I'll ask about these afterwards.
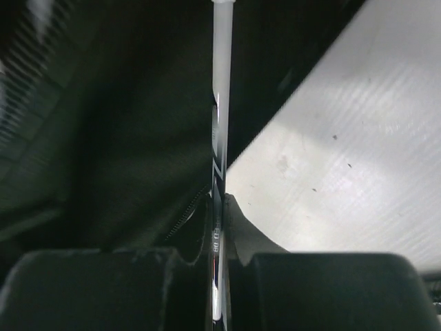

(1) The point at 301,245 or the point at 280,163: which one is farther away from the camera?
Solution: The point at 301,245.
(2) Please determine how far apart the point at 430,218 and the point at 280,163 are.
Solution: About 11.6 centimetres.
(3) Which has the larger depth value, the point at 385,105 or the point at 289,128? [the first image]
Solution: The point at 289,128.
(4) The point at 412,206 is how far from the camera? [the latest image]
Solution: About 19.4 centimetres.
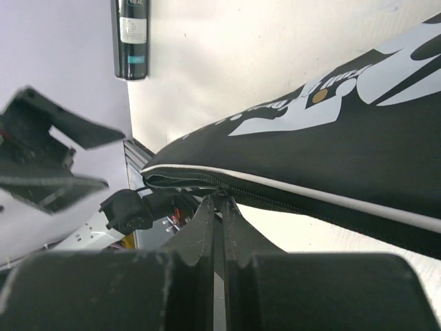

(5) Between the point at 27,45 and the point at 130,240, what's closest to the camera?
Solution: The point at 27,45.
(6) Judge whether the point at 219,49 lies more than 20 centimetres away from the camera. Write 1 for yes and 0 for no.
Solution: 1
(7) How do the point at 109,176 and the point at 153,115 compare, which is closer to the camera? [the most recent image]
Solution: The point at 153,115.
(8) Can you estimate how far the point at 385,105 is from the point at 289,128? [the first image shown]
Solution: About 6.7 centimetres.
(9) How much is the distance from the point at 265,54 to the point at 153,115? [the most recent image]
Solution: About 36.6 centimetres.
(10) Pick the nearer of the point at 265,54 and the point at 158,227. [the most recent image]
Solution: The point at 265,54.
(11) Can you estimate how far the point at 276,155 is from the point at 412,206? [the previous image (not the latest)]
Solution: About 10.7 centimetres.
